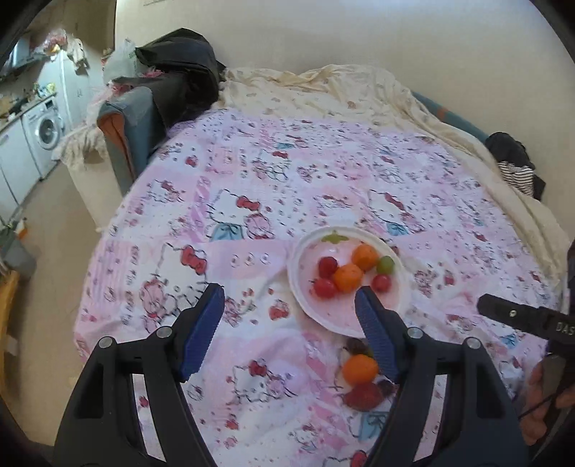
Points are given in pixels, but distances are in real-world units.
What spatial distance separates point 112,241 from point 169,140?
0.886 ft

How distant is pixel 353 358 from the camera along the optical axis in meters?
0.231

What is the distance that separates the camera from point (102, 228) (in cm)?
71.8

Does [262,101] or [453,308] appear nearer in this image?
[453,308]

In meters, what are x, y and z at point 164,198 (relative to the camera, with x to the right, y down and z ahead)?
(-0.219, -0.057, 0.344)

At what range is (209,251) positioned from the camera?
0.998ft

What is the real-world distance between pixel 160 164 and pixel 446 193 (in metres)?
0.749

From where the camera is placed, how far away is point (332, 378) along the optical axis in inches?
8.92

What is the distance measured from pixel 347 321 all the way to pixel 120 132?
0.534 metres

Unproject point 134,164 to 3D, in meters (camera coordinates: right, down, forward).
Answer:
(-0.340, -0.145, 0.384)

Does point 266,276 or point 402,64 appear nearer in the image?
point 266,276

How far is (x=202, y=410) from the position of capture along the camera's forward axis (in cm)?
16.6

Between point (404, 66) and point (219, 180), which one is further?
point (404, 66)

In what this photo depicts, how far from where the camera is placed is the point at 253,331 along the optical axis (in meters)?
0.250

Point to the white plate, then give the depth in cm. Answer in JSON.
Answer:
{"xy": [305, 298], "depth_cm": 29.1}

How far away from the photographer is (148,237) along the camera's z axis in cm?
28.8

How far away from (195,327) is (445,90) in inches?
64.76

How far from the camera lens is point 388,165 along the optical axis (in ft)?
1.908
